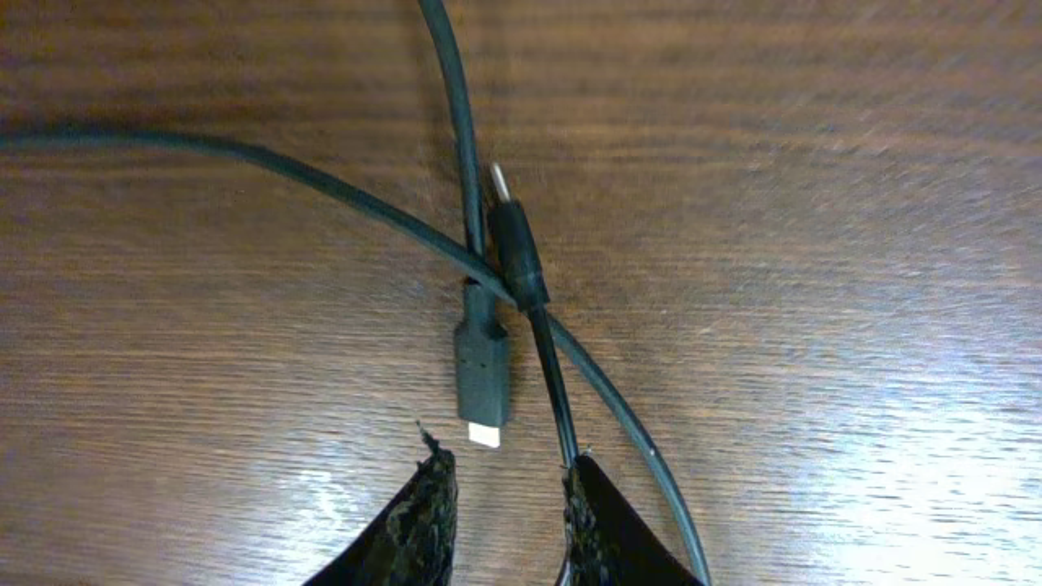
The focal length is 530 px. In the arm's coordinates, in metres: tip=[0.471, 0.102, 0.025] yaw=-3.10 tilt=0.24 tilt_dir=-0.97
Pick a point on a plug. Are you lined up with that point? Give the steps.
Plug: pixel (482, 347)
Where the gripper would land: (535, 399)
Offset right in the image ≈ -0.011 m
Offset up in the image ≈ 0.014 m
Image right, in the arm's axes = (cos(yaw), sin(yaw)) = (cos(-3.10), sin(-3.10)) = (-0.999, -0.042)
Image up, in the arm's axes = (-sin(yaw), cos(yaw)) = (0.042, -0.999)
Move = offset right × image right + offset up × image up = -0.011 × (-0.999, -0.042) + 0.014 × (0.042, -0.999) = (0.012, -0.014) m
Target = tip + move = (0.471, 0.102) + (0.012, -0.014) = (0.483, 0.088) m
Length of the move = √(0.012² + (-0.014)²) = 0.018 m
Lined up (within 0.02 m)? 0.018 < 0.02, so yes
